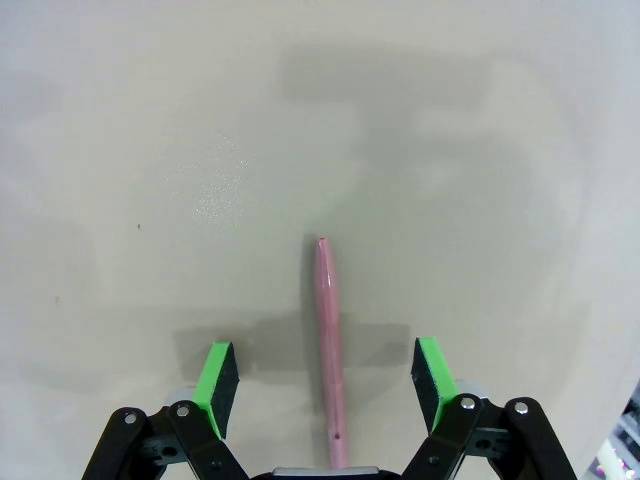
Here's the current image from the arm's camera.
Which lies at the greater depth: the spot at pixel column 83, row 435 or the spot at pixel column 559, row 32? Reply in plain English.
Of the two, the spot at pixel column 83, row 435 and the spot at pixel column 559, row 32, the farther is the spot at pixel column 83, row 435.
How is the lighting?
Bright, with soft shadows
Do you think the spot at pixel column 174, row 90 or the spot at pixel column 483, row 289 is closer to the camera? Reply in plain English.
Between the spot at pixel column 174, row 90 and the spot at pixel column 483, row 289, the one closer to the camera is the spot at pixel column 174, row 90.
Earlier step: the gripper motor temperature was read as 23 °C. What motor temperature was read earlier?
23 °C
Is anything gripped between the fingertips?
No, the fingertips are not gripping anything.
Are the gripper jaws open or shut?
Open
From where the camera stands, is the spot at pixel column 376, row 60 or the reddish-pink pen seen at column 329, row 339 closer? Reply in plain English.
Of the spot at pixel column 376, row 60 and the reddish-pink pen seen at column 329, row 339, nearest the camera position is the spot at pixel column 376, row 60.
